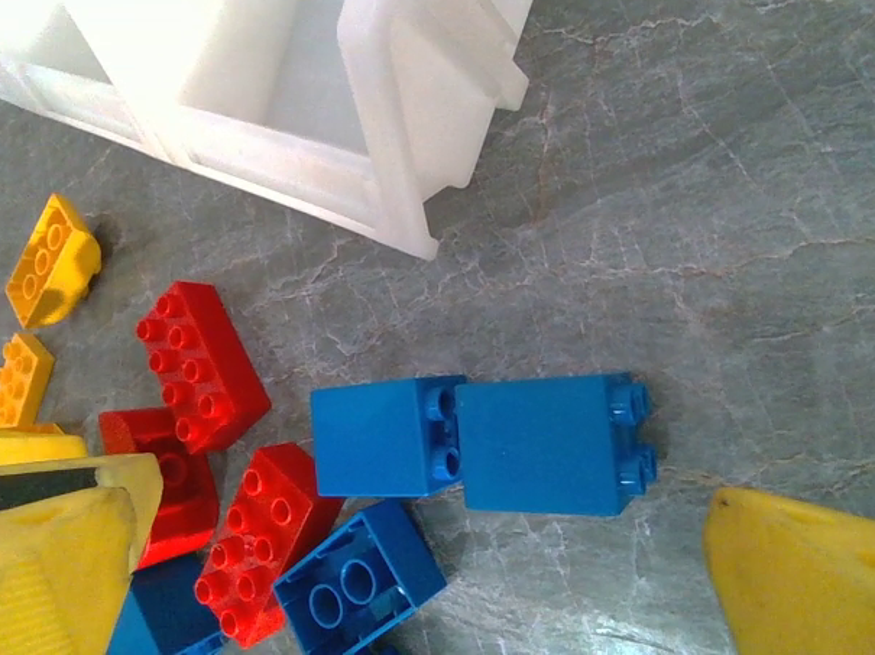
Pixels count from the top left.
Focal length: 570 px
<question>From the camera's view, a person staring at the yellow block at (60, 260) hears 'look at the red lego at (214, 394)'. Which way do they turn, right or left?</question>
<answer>right</answer>
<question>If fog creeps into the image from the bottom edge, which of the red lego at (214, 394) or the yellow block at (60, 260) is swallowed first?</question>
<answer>the red lego</answer>
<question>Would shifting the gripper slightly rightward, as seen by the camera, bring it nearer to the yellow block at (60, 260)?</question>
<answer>no</answer>
